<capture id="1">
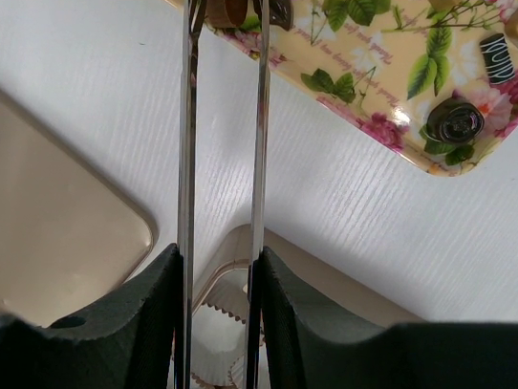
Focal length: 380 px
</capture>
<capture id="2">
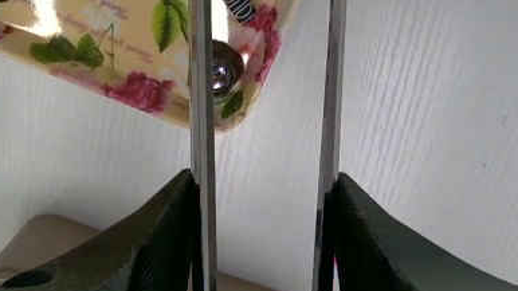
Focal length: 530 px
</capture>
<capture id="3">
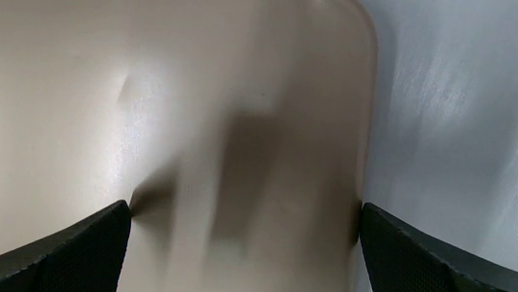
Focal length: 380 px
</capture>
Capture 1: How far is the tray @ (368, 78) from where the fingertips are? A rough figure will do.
150mm.
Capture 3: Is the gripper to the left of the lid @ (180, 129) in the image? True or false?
False.
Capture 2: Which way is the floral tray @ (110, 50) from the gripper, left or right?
Left.
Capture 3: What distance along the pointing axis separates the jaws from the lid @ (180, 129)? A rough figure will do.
17mm.
